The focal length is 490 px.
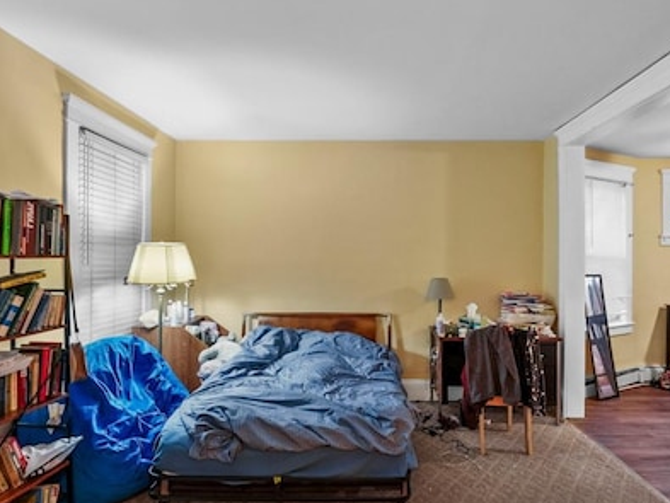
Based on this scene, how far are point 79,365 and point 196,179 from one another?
2.64m

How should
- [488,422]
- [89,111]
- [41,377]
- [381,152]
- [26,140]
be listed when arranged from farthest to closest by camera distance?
1. [381,152]
2. [488,422]
3. [89,111]
4. [26,140]
5. [41,377]

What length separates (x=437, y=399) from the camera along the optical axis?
477 centimetres

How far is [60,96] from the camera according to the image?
3173mm

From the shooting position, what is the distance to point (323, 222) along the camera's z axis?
495 centimetres

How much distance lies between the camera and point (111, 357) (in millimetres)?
3403

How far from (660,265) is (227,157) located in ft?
16.0

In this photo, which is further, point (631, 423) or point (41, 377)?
point (631, 423)

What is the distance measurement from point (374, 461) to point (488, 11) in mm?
2377

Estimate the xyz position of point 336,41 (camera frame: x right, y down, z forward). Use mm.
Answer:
(14, -1159, 2689)

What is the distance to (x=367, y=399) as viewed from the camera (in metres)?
3.02

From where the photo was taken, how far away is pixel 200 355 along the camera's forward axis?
13.3ft

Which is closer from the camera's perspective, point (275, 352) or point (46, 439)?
point (46, 439)

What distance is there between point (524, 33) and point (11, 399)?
9.93 feet

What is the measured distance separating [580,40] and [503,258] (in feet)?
8.52

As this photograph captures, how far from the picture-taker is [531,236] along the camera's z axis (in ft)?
15.9

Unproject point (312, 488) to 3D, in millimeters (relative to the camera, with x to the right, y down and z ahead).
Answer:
(-117, 1303, 2678)

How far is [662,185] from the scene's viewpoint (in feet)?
17.5

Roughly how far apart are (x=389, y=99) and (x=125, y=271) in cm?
257

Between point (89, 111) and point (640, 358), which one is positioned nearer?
point (89, 111)

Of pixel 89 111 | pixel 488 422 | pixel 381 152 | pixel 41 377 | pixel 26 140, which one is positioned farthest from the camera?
pixel 381 152

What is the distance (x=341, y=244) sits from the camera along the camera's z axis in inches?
194

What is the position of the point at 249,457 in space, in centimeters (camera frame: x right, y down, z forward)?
(-45, 111, 262)
